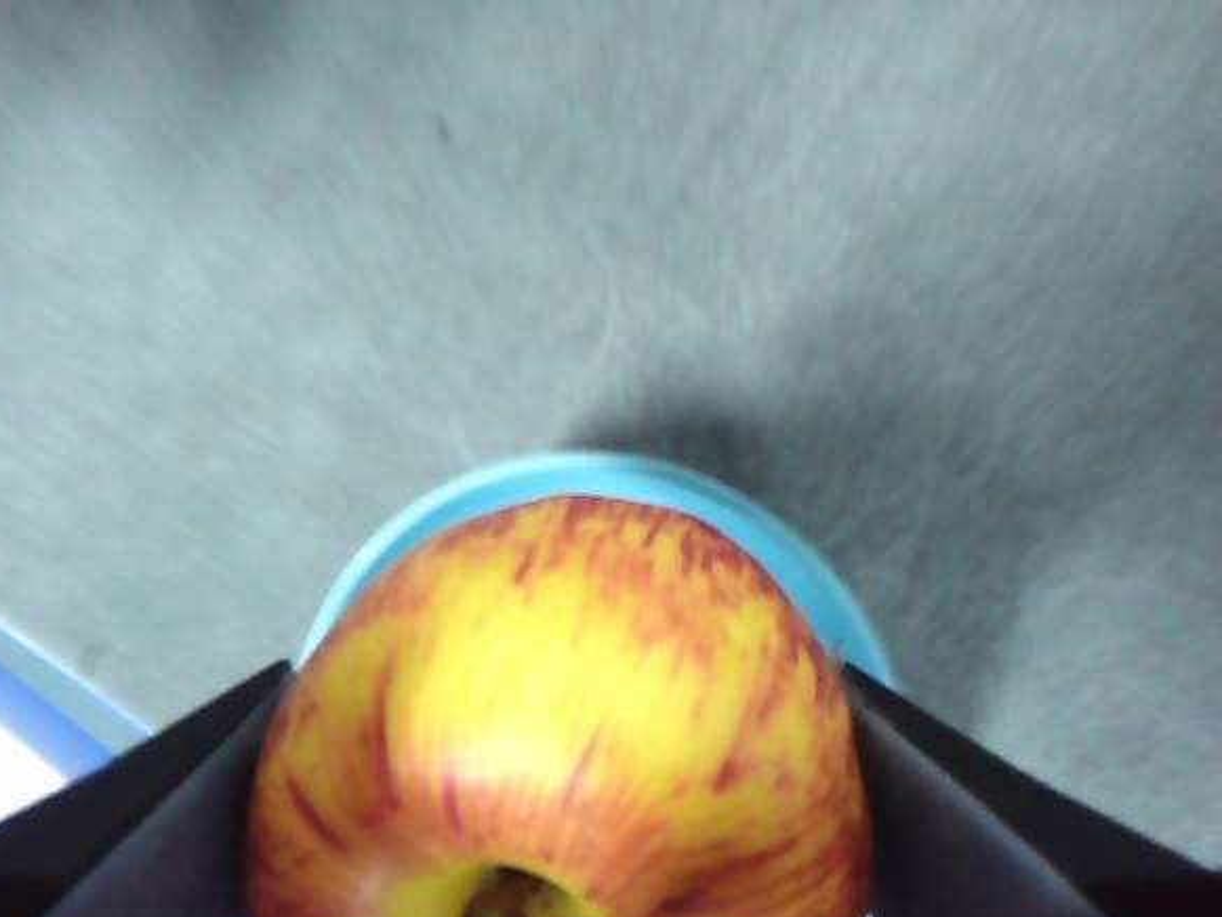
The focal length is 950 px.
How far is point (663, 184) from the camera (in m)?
0.236
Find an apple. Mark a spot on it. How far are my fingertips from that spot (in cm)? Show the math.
Where the fingertips would meet: pixel (564, 684), depth ≈ 13.4 cm
Apple: pixel (571, 720), depth ≈ 9.0 cm
Forward = object depth − fingertip depth = 9.0 − 13.4 = -4.4 cm
Right of the fingertips ≈ 0.1 cm
Down from the fingertips ≈ -0.5 cm
Distance = √(forward² + right² + down²) = √((-4.4)² + 0.1² + (-0.5)²) = 4.4 cm
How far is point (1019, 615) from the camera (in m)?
0.219
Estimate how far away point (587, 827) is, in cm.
8.8
